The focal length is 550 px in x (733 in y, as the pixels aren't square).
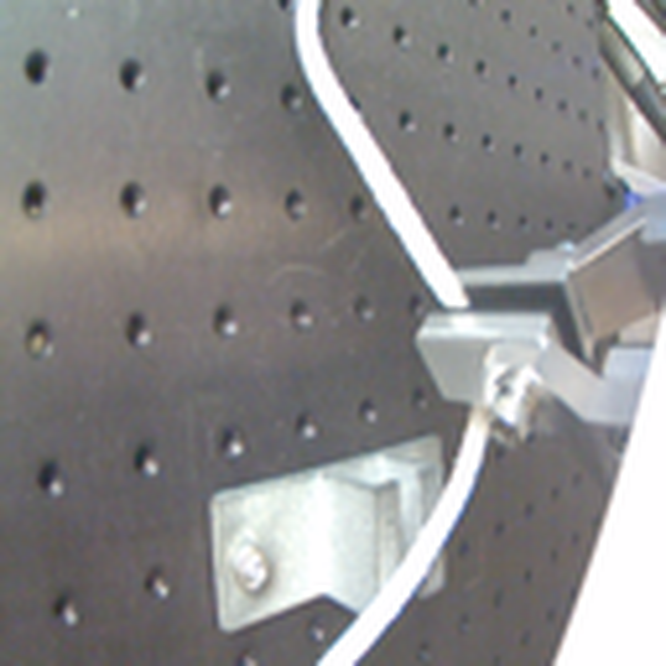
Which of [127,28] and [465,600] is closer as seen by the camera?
[127,28]

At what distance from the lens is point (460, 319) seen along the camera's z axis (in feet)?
0.442

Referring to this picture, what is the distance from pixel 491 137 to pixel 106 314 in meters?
0.167

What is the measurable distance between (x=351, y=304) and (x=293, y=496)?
49 mm

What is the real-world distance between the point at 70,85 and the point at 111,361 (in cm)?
5.2

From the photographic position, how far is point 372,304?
17.8cm

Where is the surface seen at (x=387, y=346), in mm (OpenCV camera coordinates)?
(20, 4, 182)

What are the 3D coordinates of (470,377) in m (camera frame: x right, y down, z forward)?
(0.036, 0.009, 0.134)

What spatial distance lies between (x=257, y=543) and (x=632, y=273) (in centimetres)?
11.3

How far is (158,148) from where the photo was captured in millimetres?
134

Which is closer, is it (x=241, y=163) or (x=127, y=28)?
(x=127, y=28)

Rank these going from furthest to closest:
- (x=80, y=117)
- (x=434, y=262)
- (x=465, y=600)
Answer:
(x=465, y=600) > (x=434, y=262) > (x=80, y=117)

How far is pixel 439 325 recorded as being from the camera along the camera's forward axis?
0.139 meters

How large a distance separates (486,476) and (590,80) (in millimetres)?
195

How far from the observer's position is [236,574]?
5.59 inches

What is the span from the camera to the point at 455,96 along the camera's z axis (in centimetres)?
20.7

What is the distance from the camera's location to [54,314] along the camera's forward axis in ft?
0.388

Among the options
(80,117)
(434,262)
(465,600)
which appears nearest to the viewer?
(80,117)

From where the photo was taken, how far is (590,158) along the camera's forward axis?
0.928ft

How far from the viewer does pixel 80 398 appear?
0.400 ft

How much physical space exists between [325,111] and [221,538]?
10.1 cm

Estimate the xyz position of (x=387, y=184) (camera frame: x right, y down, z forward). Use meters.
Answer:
(0.016, -0.030, 0.145)

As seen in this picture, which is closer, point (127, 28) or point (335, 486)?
point (127, 28)
